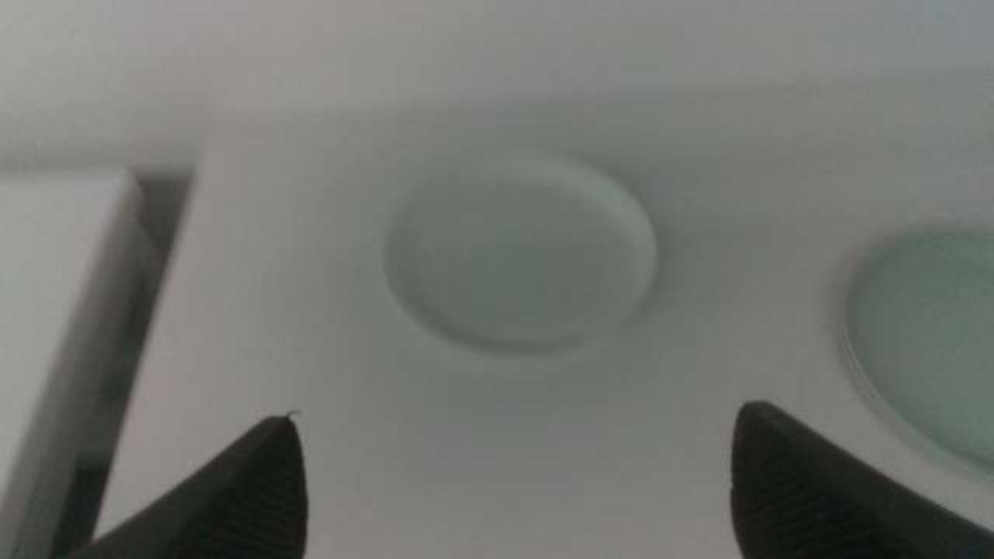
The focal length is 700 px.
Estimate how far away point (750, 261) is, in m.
0.474
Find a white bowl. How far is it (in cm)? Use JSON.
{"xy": [522, 249], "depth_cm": 48.8}
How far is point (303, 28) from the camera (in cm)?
54.0
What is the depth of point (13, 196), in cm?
54.1
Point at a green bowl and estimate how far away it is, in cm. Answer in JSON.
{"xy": [931, 350], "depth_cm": 42.4}
